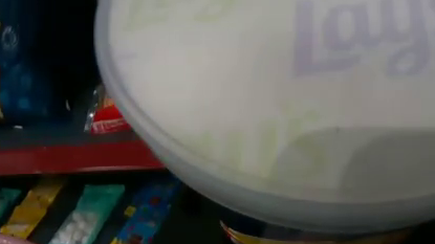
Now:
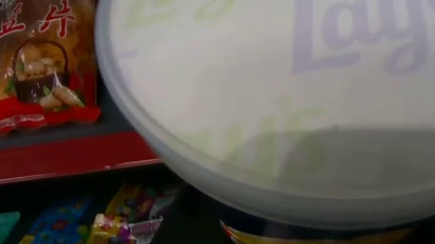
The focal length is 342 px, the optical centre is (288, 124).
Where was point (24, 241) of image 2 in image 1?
[128, 211]
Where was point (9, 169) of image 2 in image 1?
[129, 158]
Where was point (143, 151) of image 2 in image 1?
hidden
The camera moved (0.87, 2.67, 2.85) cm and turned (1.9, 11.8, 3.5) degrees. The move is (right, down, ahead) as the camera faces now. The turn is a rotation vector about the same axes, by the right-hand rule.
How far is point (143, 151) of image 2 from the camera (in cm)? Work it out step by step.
In image 1: hidden, so can't triangulate
Depth by eye ≈ 35.6 cm
